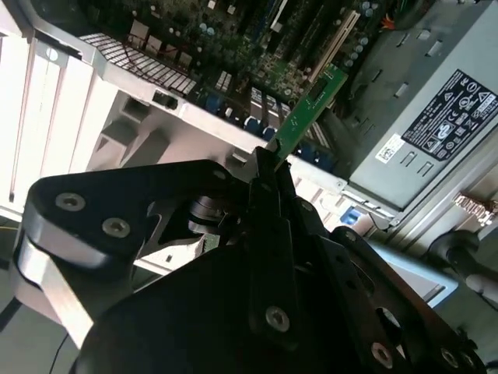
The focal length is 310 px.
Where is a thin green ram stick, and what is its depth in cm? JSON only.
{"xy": [312, 104], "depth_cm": 15.4}
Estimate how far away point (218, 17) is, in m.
0.35
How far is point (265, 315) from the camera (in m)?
0.07
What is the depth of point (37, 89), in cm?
41.0
